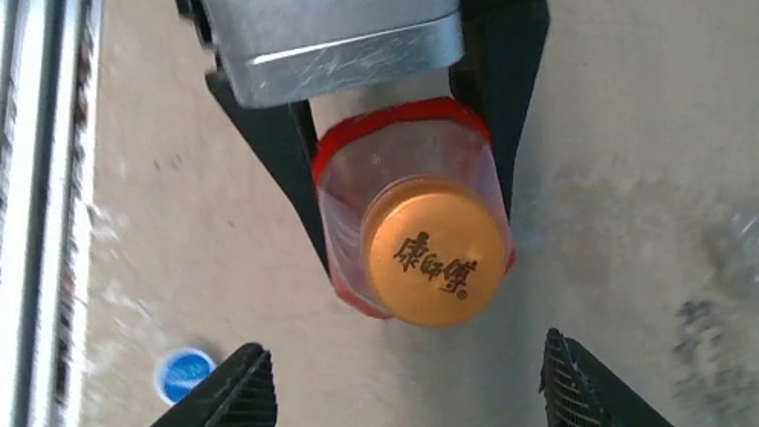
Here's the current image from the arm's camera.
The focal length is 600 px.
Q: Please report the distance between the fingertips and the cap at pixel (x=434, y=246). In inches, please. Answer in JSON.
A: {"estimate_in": 1.1}
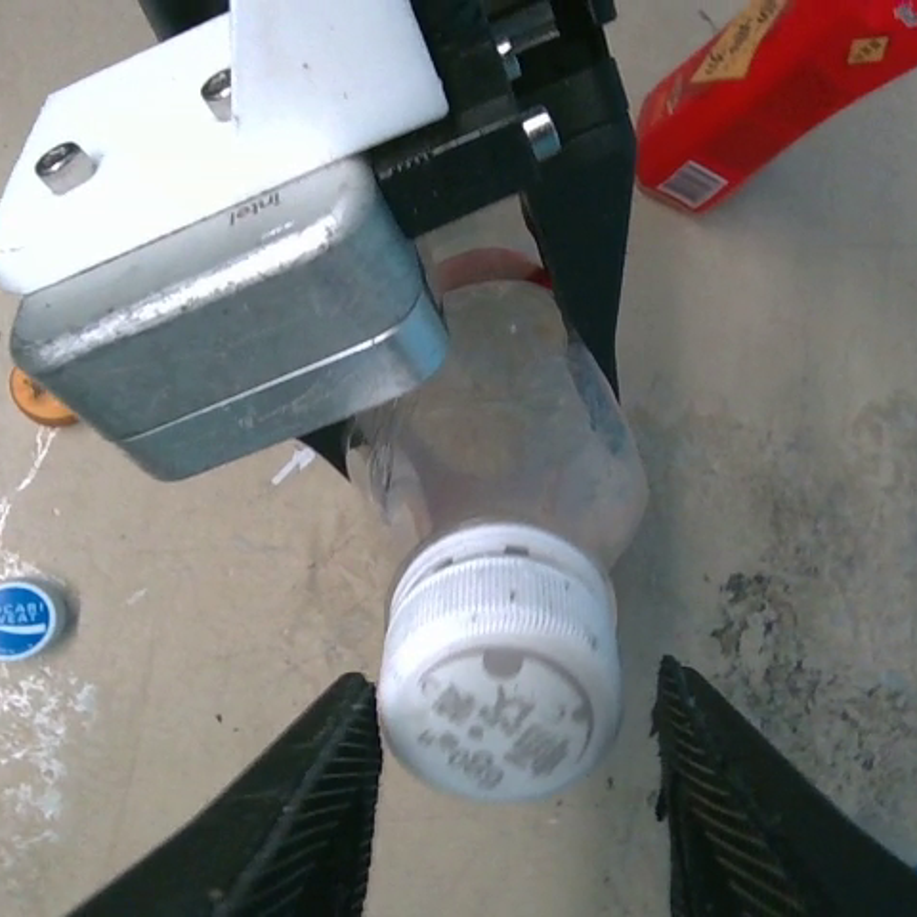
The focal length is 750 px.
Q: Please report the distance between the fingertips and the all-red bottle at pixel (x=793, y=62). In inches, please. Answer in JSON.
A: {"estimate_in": 11.9}
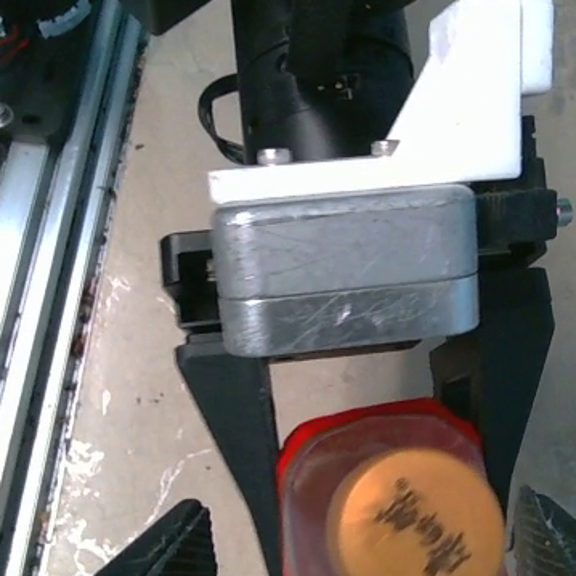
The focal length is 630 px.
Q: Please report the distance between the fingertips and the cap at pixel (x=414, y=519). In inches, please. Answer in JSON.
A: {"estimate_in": 0.4}
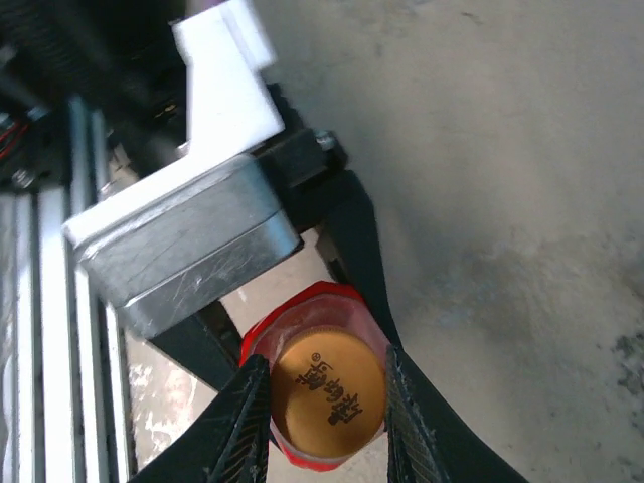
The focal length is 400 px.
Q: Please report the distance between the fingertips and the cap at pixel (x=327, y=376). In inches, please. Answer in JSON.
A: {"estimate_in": 0.4}
